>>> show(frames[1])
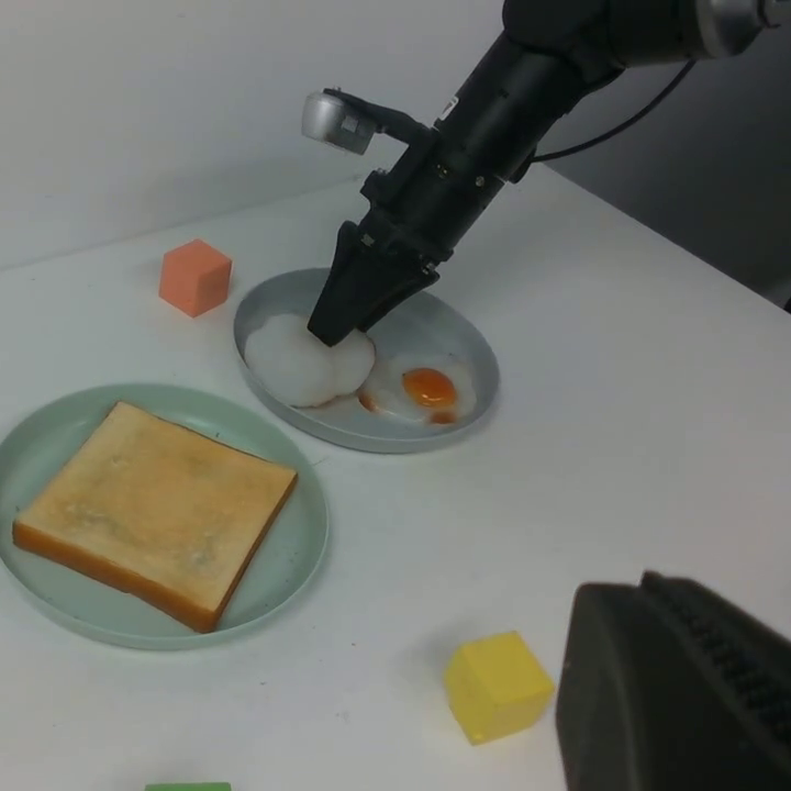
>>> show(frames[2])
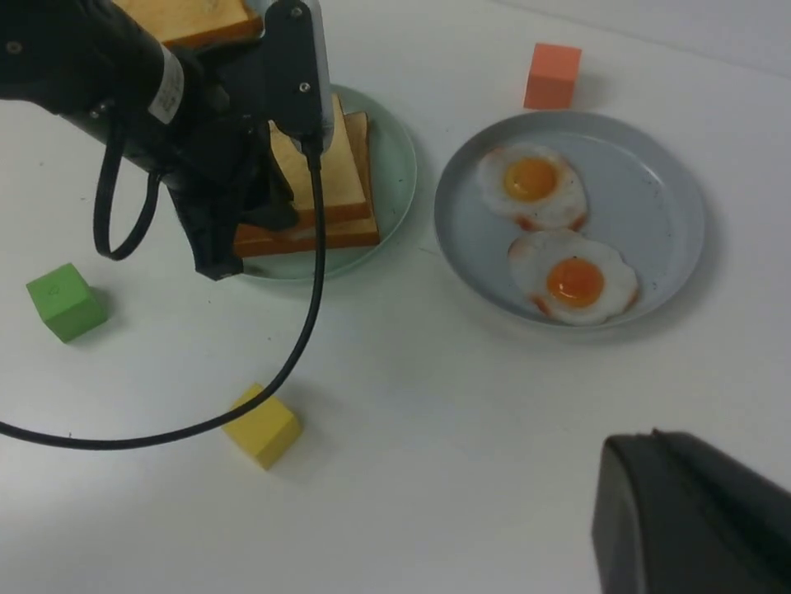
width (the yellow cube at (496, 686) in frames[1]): 49 mm.
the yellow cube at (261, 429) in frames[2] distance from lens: 453 mm.
